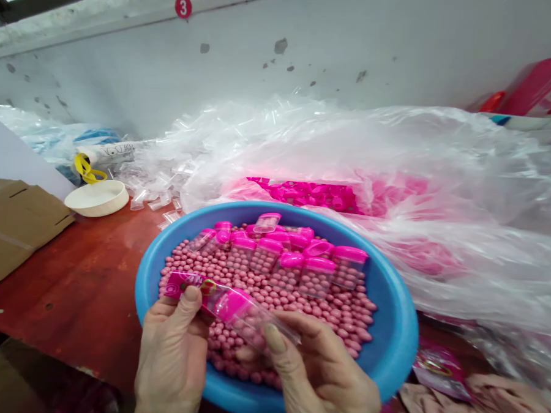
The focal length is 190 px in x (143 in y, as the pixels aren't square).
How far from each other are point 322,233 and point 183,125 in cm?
59.9

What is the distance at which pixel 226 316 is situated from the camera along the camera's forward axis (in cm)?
16.4

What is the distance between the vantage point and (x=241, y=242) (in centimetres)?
33.1

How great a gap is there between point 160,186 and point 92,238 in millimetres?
258

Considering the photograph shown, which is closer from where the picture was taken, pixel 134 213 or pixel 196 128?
pixel 134 213

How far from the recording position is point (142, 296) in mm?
198

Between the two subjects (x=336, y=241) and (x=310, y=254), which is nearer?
(x=310, y=254)

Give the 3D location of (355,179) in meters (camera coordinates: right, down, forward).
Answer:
(0.110, -0.053, 0.350)

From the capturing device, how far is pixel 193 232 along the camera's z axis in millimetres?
336

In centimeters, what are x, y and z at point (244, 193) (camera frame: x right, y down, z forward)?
(-6.3, -3.6, 40.1)

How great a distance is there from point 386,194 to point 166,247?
0.39m

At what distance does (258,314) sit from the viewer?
175mm

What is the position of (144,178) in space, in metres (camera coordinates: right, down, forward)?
(-0.405, -0.122, 0.520)

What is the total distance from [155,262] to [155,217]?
0.830ft

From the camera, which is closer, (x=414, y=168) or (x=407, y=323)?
(x=407, y=323)

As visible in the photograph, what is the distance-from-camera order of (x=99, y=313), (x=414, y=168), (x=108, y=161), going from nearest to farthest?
(x=99, y=313) < (x=414, y=168) < (x=108, y=161)

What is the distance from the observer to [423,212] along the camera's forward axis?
380 millimetres

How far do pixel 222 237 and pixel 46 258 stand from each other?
0.43 metres

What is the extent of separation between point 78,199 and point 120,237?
237 mm

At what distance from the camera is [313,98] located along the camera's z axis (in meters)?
0.68

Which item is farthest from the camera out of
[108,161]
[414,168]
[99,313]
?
[108,161]

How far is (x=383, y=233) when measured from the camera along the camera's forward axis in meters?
0.35

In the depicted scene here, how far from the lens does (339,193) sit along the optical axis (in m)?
0.51
